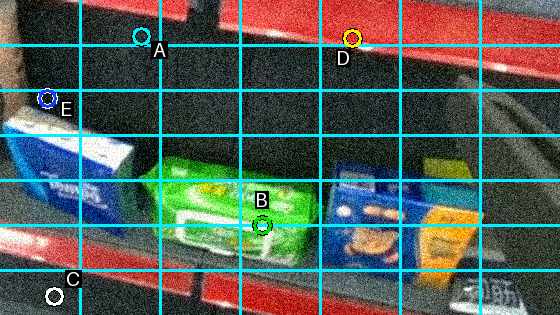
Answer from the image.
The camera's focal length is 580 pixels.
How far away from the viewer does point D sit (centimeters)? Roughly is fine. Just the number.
44
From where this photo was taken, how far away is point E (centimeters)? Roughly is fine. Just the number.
85
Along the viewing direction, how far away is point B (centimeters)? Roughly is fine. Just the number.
65
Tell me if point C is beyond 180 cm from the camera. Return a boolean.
false
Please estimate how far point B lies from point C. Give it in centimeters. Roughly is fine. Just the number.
49
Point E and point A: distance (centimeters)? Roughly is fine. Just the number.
19
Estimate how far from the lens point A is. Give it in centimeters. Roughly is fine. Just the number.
79
